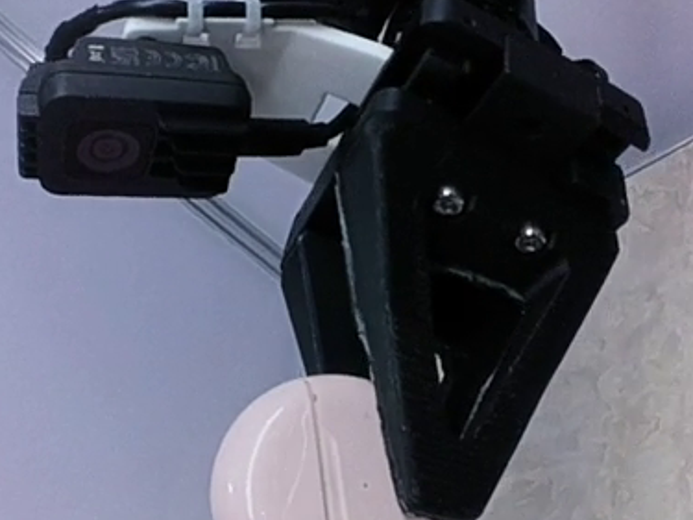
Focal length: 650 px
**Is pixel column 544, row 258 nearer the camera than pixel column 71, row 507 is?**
yes

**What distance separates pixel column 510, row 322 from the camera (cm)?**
14.3 centimetres

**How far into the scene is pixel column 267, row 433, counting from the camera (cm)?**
11.6 centimetres

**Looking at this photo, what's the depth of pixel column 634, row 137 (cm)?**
14.6 centimetres

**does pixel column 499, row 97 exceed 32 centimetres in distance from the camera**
no

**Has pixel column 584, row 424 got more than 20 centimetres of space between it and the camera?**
yes

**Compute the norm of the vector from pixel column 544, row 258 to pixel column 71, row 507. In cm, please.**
67.5 centimetres

